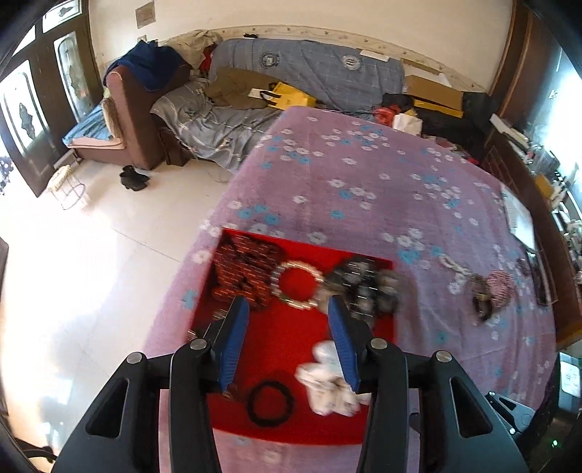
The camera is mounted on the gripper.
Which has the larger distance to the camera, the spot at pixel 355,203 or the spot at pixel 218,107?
The spot at pixel 218,107 is the farther one.
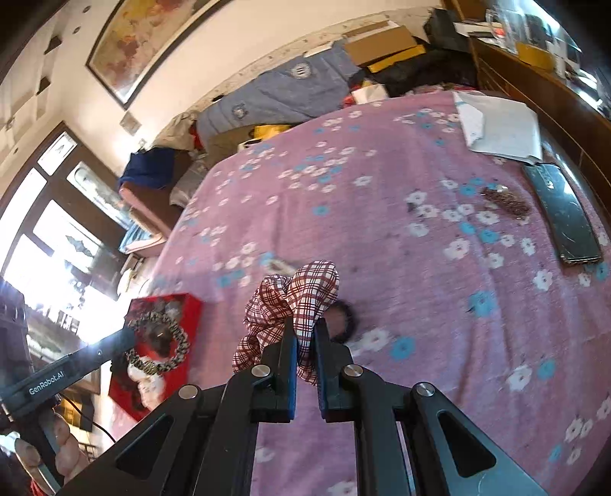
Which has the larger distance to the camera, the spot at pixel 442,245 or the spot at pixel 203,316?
The spot at pixel 203,316 is the farther one.
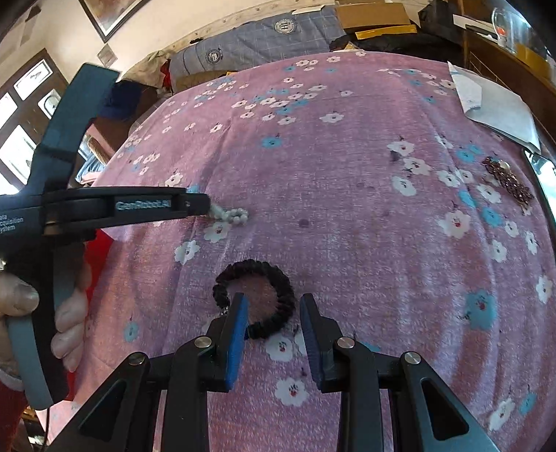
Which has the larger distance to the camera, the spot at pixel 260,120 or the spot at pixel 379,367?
The spot at pixel 260,120 is the farther one.
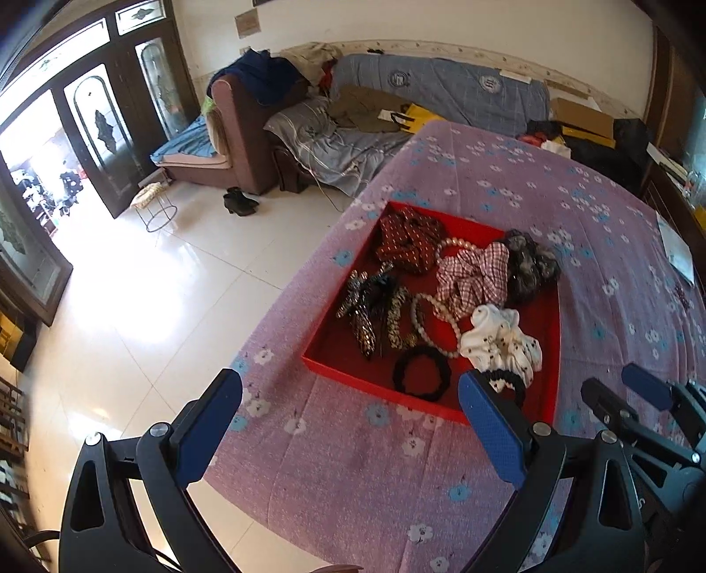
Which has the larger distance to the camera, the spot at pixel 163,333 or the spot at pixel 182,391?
The spot at pixel 163,333 is the farther one.
